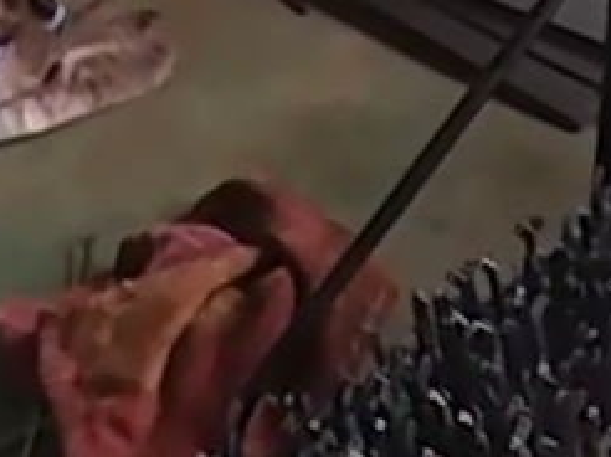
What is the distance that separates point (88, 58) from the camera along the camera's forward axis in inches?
38.63

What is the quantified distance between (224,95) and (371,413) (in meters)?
0.489

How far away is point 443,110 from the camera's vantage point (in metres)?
0.868

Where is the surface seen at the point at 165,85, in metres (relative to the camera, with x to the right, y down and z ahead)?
(-0.094, -0.096, 0.944)

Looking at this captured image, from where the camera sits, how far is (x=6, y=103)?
916mm

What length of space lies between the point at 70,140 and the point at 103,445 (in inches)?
12.23

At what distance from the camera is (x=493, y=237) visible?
30.56 inches

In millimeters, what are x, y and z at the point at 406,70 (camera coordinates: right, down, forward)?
(64, -101, 893)

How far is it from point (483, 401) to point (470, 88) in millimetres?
432

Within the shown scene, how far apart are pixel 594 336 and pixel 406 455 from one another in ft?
0.266

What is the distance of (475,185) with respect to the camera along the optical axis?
80.0 cm

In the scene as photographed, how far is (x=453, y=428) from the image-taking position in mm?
468

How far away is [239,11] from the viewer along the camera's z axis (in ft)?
3.272

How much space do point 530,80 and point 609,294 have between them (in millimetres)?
379

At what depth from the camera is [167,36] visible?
3.238 ft

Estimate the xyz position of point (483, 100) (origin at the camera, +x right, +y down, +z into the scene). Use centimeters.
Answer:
(11.2, -8.1, 87.7)

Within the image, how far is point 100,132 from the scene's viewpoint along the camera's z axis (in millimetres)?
904
